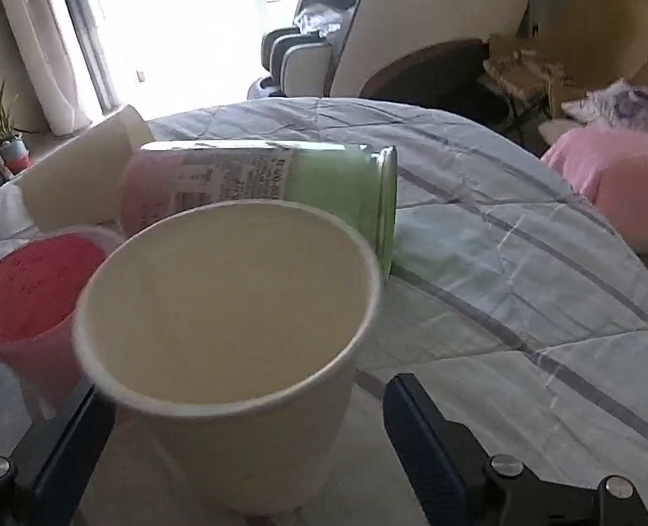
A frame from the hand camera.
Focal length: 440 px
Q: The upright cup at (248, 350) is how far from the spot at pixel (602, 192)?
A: 0.665 m
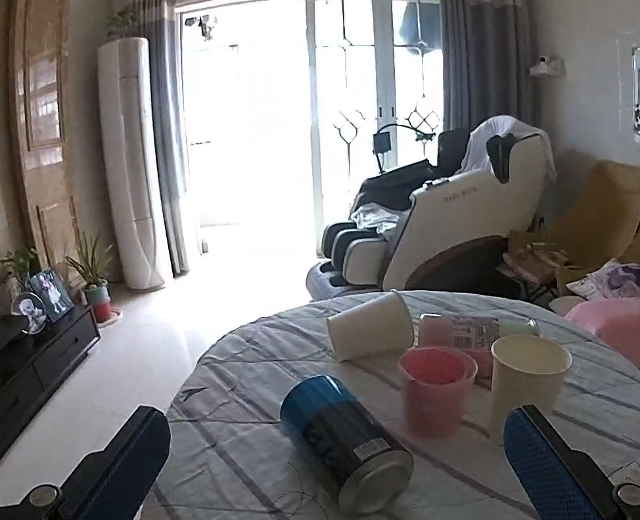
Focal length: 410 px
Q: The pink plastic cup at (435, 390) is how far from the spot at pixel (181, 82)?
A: 2.946 m
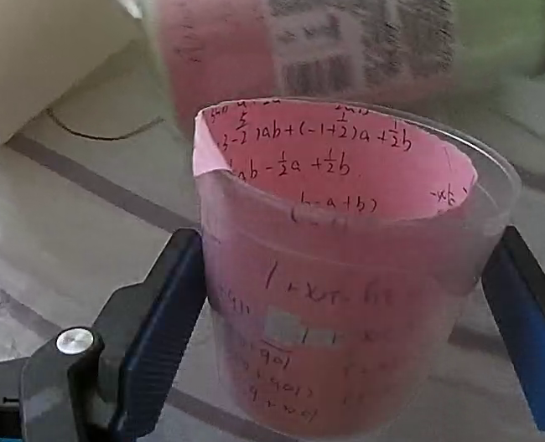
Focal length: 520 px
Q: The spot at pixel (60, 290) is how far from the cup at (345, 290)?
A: 0.135 m
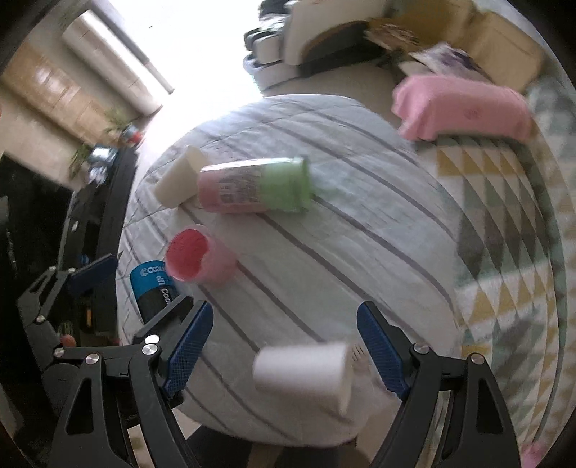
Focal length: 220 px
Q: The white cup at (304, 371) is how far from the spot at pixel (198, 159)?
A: 0.299 m
